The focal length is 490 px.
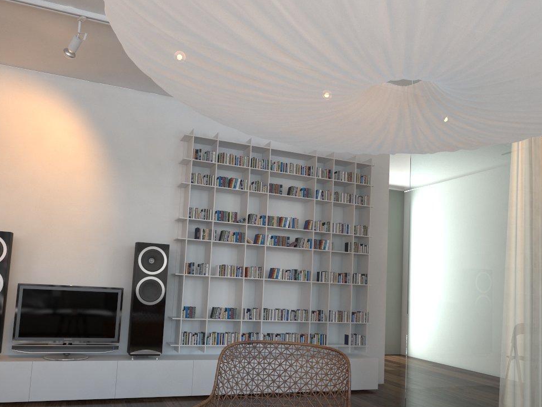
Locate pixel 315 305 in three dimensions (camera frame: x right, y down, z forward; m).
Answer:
(0.47, 1.08, 5.13)

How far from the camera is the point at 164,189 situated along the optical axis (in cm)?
471

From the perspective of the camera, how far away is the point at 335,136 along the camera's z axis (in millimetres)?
1475

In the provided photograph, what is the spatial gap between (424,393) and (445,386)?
18cm

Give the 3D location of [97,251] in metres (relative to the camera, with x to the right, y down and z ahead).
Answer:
(-1.56, 0.43, 4.40)

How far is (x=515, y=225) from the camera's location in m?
2.28

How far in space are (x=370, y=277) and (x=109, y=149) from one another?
9.98 ft

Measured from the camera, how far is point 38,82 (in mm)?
4431

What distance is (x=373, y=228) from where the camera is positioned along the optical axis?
5.53 meters

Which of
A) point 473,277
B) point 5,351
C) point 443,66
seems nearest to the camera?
point 443,66

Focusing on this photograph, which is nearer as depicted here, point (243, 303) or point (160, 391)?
point (160, 391)

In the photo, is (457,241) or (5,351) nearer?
(457,241)

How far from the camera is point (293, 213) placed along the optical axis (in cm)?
518

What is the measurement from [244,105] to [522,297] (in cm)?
164

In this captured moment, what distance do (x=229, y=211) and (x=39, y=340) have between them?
6.73 ft

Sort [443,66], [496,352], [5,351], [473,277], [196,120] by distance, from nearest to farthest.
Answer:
[443,66], [496,352], [473,277], [5,351], [196,120]

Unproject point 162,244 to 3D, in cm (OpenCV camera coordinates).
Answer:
(-96, 36, 431)

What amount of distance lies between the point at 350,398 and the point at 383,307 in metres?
3.31

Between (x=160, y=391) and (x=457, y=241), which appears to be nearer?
(x=457, y=241)

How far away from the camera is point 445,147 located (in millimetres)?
1549

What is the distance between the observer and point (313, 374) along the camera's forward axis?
15.2 feet

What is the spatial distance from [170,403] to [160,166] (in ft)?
7.09

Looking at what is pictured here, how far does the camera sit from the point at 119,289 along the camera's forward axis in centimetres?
424
